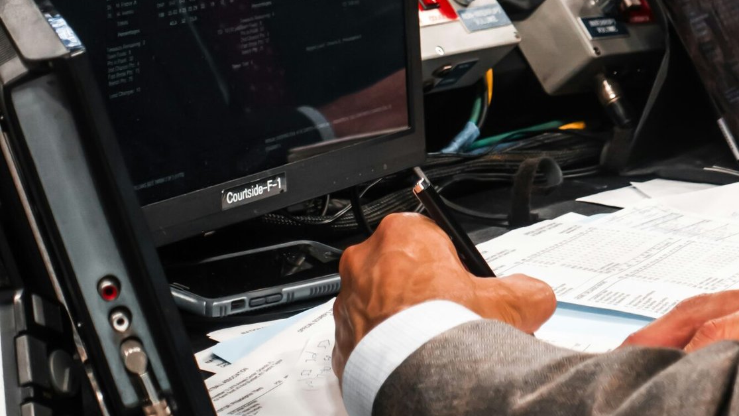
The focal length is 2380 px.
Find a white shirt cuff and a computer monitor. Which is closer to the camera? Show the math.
White shirt cuff: at (394, 353), depth ≈ 162.2 cm
Computer monitor: at (238, 0), depth ≈ 193.4 cm
Comparison: 162.2 < 193.4
Answer: white shirt cuff
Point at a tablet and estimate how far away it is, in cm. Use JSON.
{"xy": [738, 10], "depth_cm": 227.2}
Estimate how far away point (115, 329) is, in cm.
154.8
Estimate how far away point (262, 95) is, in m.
1.959
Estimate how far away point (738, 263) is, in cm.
195.5
